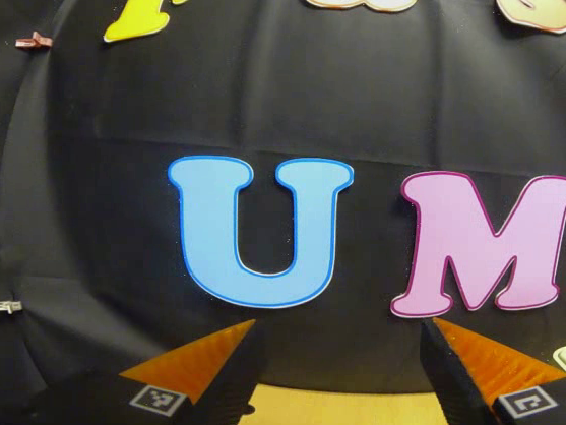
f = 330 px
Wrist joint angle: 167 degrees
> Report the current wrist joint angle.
167 degrees
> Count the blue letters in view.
There is one blue letter.
> How far away from the viewer does the spot at pixel (554, 40) sit, in cm?
38.7 centimeters
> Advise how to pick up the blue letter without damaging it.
Grip it gently by the edge, without bending it.
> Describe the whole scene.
Colorful cut-out letters are laid out against a creased black sheet, with a blue U and a pink M in full or nearly full view. Parts of other cut-outs show along the top edge, and a strip of pale, wood-colored surface is visible at the bottom. Two gripper fingers with orange parts and black-and-white markers reach in from below.
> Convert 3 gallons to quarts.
Three gallons is 12 quarts.
> So how far away from us is the spot at pixel (199, 166) in this picture, in cm?
54.5 centimeters
> Tell me the distance from the camera to the black cloth wall at (399, 100). Use cm.
48.4 centimeters
